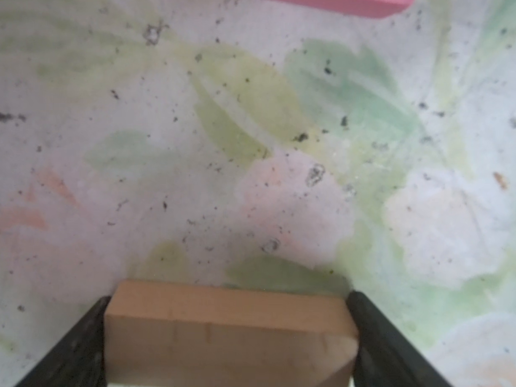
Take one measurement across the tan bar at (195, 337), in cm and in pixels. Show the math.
Real size ≈ 7.3 cm
Edges: (105, 330), (357, 350)
Size in the image = √((357 − 105)² + (350 − 330)²) = 253 px
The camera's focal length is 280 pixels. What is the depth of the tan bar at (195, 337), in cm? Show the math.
Depth = focal length × real size / size in the image = 280 × 7.3 / 253 = 8.1 cm
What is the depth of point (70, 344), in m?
0.07
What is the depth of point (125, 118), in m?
0.08
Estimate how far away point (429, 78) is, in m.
0.08
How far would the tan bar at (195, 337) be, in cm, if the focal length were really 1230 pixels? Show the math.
Depth = focal length × real size / size in the image = 1230 × 7.3 / 253 = 35.5 cm
